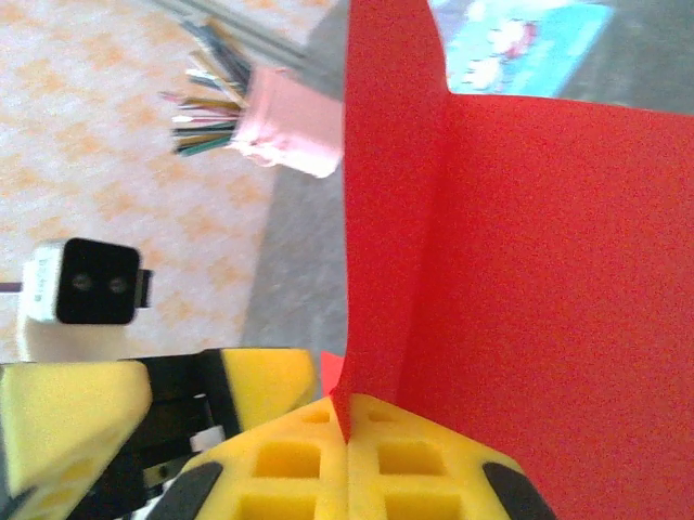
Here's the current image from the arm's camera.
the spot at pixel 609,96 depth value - 0.21 m
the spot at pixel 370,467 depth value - 0.06 m
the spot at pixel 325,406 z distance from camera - 0.08 m
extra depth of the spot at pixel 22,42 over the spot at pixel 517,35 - 0.30 m
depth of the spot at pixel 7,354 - 0.54 m
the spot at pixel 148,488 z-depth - 0.19 m
